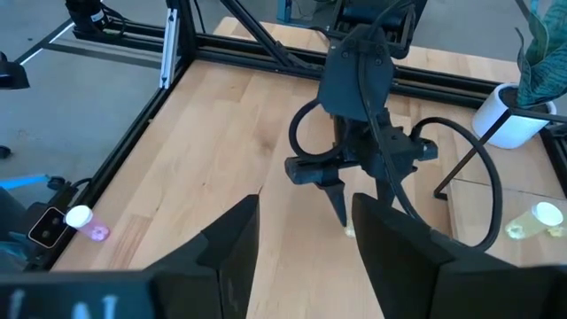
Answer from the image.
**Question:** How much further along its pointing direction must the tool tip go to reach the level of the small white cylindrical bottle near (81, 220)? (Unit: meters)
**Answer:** About 0.201 m along the axis.

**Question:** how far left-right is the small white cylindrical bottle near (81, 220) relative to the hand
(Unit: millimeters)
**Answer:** It comes to 258 mm left.

